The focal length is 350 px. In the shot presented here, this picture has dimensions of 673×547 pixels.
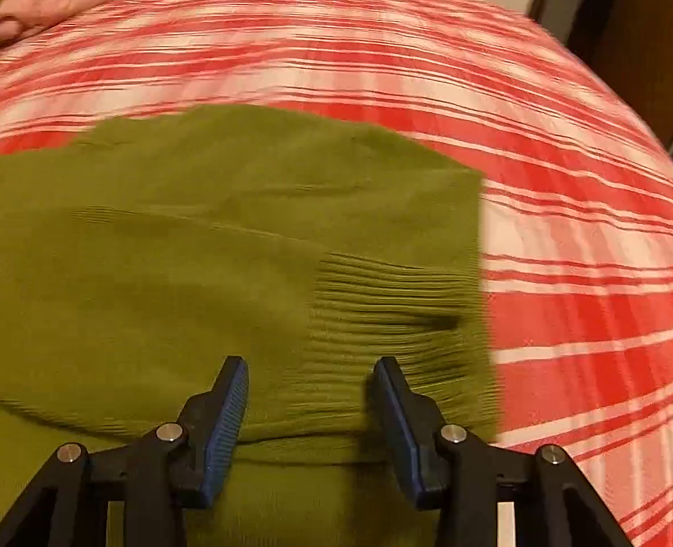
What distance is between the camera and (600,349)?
16.4cm

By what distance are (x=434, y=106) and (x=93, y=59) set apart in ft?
1.40

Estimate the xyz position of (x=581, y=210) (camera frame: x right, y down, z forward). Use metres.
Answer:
(0.202, -0.050, 0.232)

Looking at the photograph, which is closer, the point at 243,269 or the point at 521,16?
the point at 243,269

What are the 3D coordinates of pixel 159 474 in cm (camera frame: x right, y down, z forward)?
(-3.7, 4.3, 5.9)

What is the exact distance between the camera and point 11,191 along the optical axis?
168 mm

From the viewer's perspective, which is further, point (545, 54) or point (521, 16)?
point (521, 16)

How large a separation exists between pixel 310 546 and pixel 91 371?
111 millimetres

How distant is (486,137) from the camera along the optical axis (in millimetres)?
260

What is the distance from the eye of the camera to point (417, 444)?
7.7 cm

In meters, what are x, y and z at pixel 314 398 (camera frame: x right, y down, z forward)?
(-0.008, 0.046, 0.122)

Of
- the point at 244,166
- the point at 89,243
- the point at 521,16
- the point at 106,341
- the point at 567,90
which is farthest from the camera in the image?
the point at 521,16

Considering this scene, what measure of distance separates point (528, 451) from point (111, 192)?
26.3 cm

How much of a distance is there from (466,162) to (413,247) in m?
0.12

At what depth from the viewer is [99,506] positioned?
5.6cm

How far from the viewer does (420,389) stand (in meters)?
0.12

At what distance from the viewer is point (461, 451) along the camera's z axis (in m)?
0.07

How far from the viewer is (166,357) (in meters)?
0.12

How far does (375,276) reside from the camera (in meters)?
0.15

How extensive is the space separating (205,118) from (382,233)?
0.15m

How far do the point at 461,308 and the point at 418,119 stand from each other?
18.0cm

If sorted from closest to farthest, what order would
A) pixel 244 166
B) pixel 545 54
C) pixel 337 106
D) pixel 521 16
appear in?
pixel 244 166
pixel 337 106
pixel 545 54
pixel 521 16
